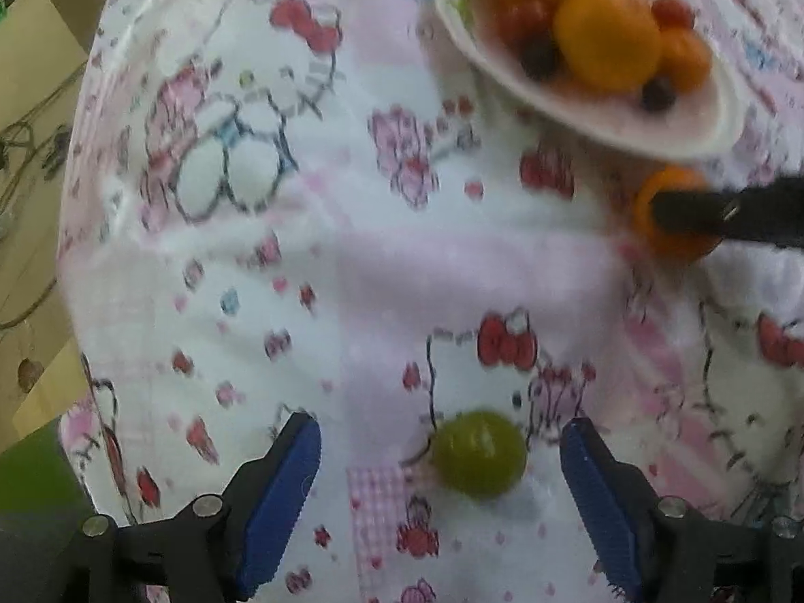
the green grape distance from viewpoint (mm) = 126
width of the green grape in scene (mm) = 30
nearer the camera, the pink cartoon-print cloth or the cherry tomato at [521, 22] = pink cartoon-print cloth
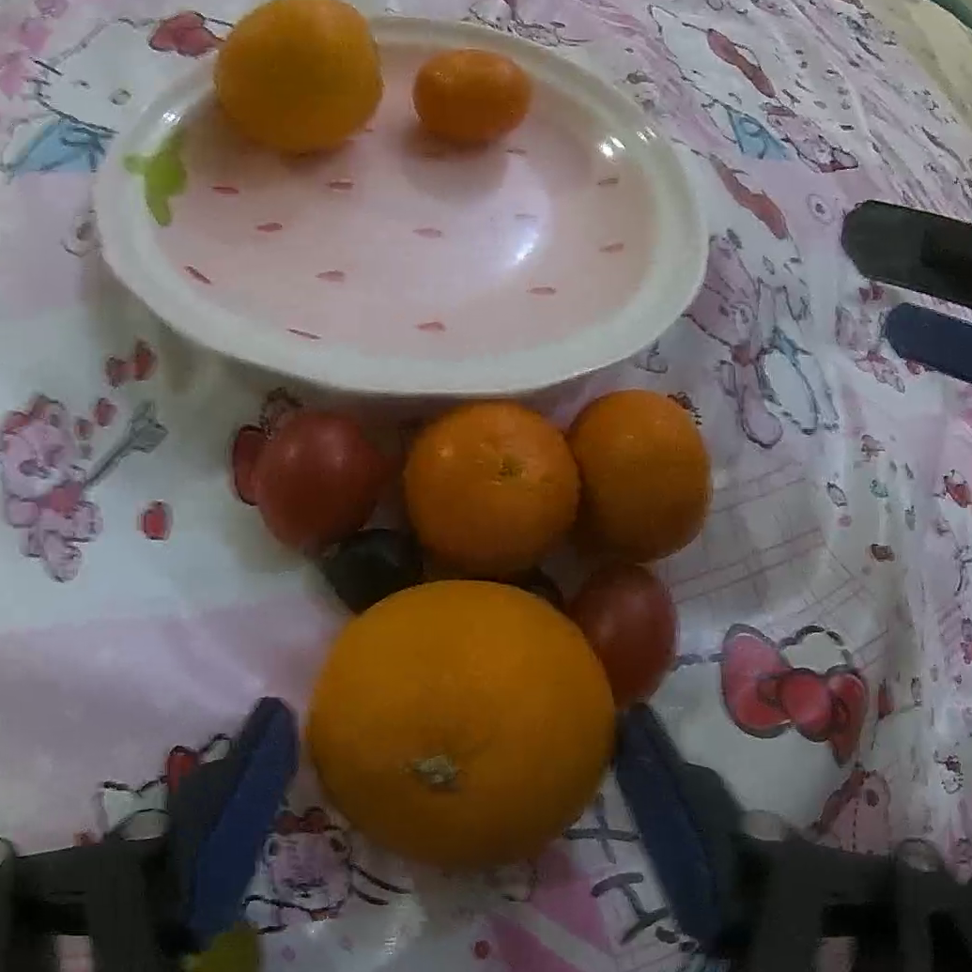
the large orange at [461, 716] distance from viewpoint (mm) = 95
width of the large orange at [461, 716] in scene (mm) = 57
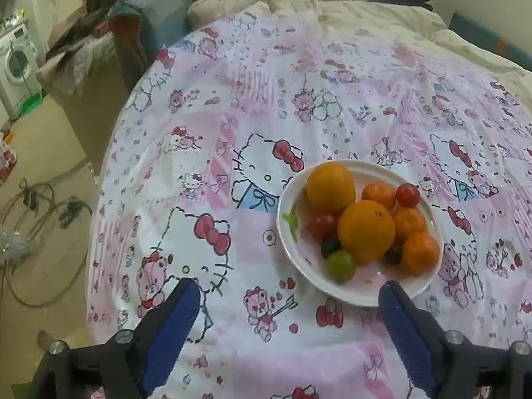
the white plate distance from viewpoint (mm) = 275
width of the cherry tomato at [321, 224] in scene (mm) = 31
